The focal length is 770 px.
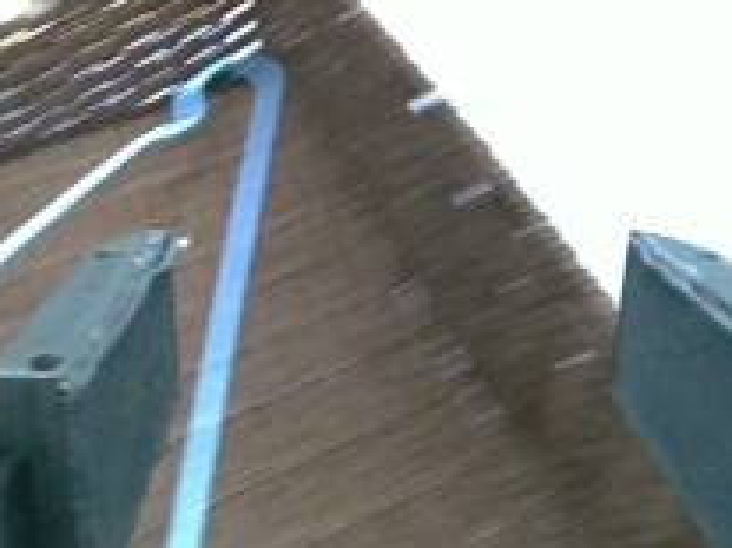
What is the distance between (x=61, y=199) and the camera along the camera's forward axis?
34.9 centimetres

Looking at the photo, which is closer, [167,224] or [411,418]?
[411,418]

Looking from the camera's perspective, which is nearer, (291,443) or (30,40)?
(291,443)

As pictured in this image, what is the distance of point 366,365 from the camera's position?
296 mm

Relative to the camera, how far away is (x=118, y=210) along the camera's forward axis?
0.34 metres

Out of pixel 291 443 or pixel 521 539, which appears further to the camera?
pixel 291 443

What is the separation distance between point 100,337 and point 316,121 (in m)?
0.28

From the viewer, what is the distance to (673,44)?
423 mm

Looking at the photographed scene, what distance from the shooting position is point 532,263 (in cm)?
20.9

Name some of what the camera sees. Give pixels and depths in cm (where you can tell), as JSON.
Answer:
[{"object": "hanger", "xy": [221, 330]}, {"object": "basket wall", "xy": [482, 242], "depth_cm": 23.4}]

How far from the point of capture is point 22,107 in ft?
1.15

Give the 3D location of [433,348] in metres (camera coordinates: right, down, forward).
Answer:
(0.025, 0.028, 0.298)

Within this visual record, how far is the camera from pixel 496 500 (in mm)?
263

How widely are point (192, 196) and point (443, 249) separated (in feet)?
0.45

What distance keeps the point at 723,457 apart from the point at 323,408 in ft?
0.69

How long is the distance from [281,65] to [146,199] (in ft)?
0.29

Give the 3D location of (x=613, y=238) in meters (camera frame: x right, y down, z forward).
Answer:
(0.106, -0.016, 0.338)

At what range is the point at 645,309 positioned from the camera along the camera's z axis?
0.10 m
